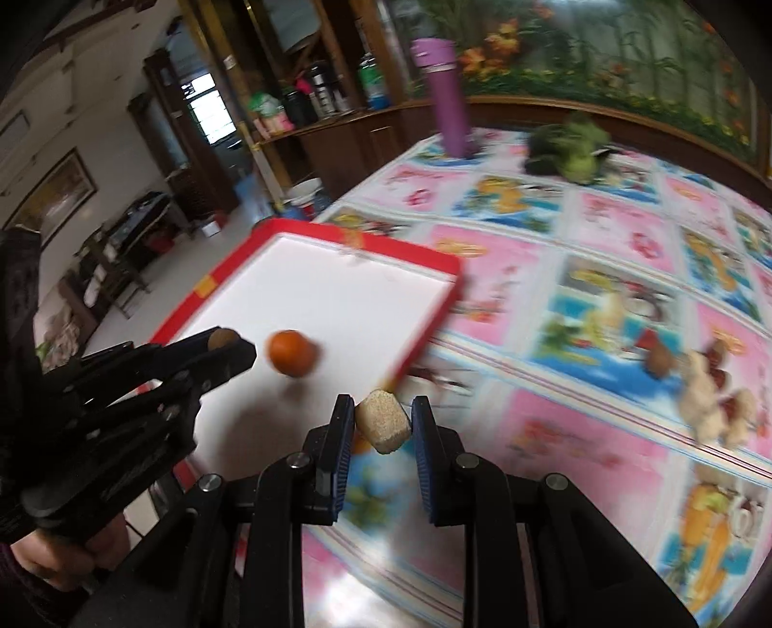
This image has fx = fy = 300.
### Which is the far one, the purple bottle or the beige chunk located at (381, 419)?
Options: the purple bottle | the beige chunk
the purple bottle

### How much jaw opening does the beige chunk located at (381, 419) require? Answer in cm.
1.9 cm

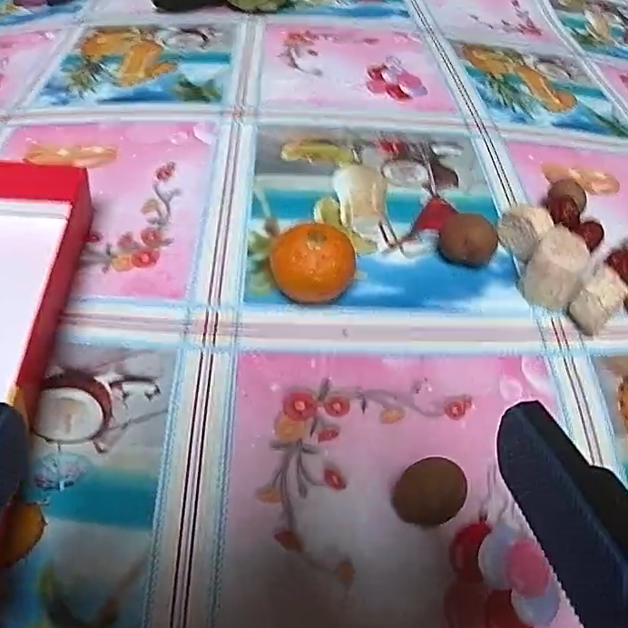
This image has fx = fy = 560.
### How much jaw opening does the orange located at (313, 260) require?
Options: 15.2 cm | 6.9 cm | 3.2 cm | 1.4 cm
3.2 cm

